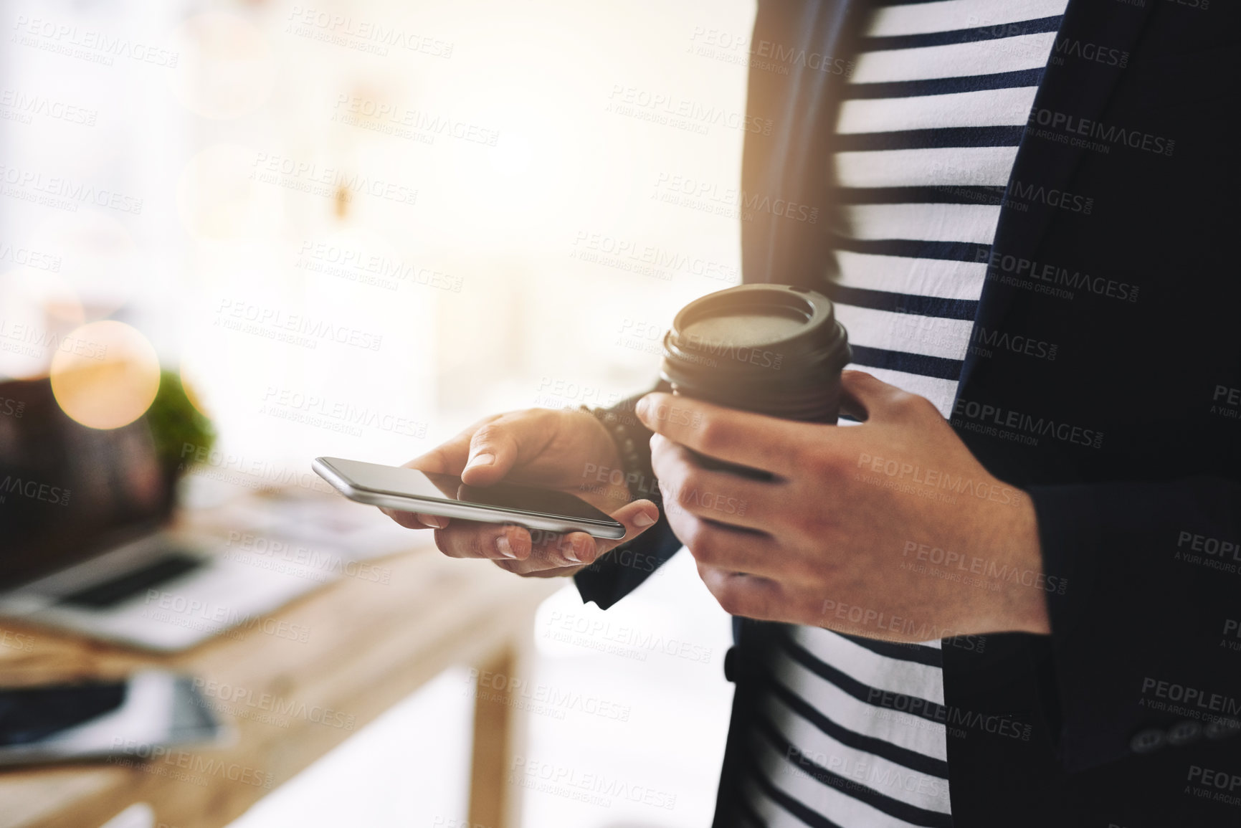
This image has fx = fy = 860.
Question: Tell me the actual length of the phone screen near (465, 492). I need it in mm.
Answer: 140

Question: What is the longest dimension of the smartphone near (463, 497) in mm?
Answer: 146

